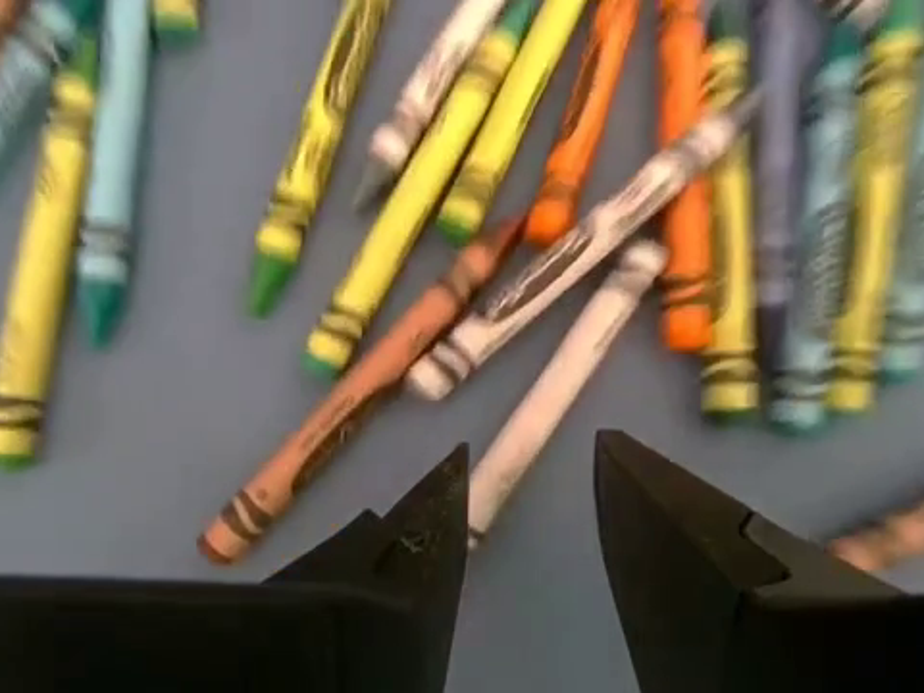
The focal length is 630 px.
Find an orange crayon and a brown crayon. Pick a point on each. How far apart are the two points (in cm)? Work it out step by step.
Orange crayon: pixel (682, 60), depth ≈ 13.0 cm
Brown crayon: pixel (370, 382), depth ≈ 12.2 cm
Offset across the image ≈ 9.3 cm
Depth offset = 13.0 − 12.2 = 0.8 cm
Total distance = √(offset across the image² + depth offset²) = √(9.3² + 0.8²) = 9.3 cm
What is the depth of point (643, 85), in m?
0.137
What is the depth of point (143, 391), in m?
0.126
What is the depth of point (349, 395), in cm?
12.2
